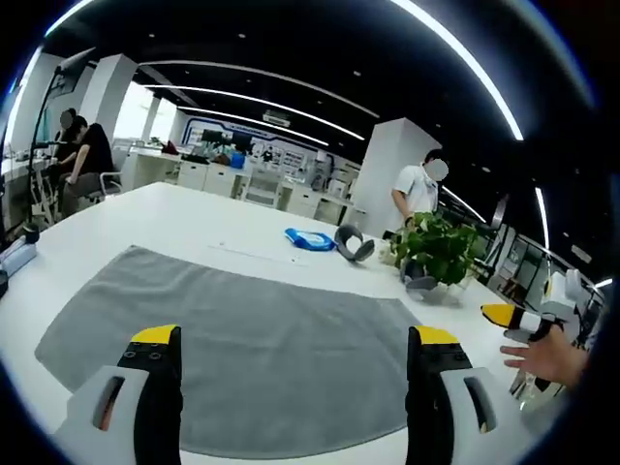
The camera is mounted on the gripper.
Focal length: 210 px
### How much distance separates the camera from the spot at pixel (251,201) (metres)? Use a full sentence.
In this image, the depth of the spot at pixel (251,201) is roughly 2.695 metres.

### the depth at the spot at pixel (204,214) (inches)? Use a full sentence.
From the viewpoint of this photo, the spot at pixel (204,214) is 26.5 inches away.

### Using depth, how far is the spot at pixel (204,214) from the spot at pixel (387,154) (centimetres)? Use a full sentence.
The spot at pixel (204,214) and the spot at pixel (387,154) sit about 353.0 centimetres from each other.

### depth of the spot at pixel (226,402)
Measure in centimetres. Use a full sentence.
The spot at pixel (226,402) has a depth from the camera of 15.2 centimetres.

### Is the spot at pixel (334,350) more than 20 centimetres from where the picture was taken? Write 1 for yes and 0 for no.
1

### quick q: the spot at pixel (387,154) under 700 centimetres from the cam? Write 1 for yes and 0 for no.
1

